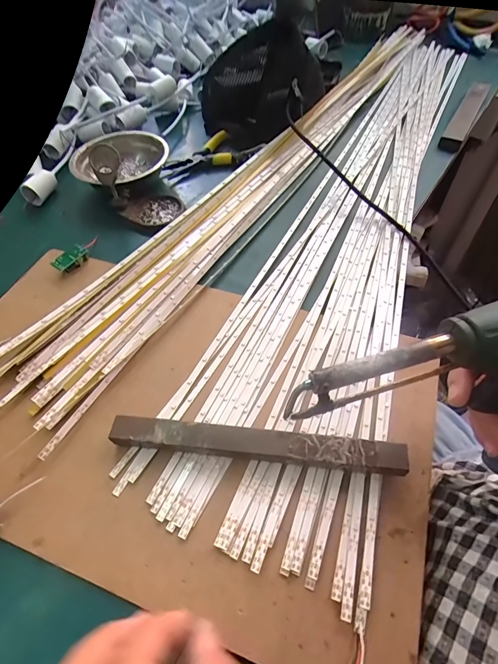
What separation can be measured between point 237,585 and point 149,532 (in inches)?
2.69

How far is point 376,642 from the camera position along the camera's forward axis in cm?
21.7

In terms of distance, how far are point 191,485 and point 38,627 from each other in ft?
0.395

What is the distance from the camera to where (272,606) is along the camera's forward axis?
229 millimetres

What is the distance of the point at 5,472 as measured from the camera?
0.285 meters

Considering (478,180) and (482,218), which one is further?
(482,218)

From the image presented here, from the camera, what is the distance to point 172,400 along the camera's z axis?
0.311 metres

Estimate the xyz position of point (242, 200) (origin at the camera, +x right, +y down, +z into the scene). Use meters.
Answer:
(-0.008, -0.162, 0.457)

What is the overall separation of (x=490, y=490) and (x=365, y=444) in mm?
123

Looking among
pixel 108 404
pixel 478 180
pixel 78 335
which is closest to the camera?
pixel 108 404

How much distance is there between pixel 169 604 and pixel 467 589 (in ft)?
0.625

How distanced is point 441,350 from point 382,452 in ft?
0.303

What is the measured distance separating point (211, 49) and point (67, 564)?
0.807 metres

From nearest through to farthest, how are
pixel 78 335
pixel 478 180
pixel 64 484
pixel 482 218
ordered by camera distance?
pixel 64 484 < pixel 78 335 < pixel 478 180 < pixel 482 218

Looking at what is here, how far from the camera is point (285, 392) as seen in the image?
314mm

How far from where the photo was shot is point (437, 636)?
0.230 meters

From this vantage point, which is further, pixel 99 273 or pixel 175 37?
pixel 175 37

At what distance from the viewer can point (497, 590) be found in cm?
22.5

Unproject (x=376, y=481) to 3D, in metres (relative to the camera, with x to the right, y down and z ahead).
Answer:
(0.092, 0.108, 0.266)

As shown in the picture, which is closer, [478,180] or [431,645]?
[431,645]

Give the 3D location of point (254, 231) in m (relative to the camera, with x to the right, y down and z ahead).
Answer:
(0.006, -0.118, 0.436)

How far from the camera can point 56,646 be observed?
222 mm

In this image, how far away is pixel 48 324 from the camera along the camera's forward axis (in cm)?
35.4
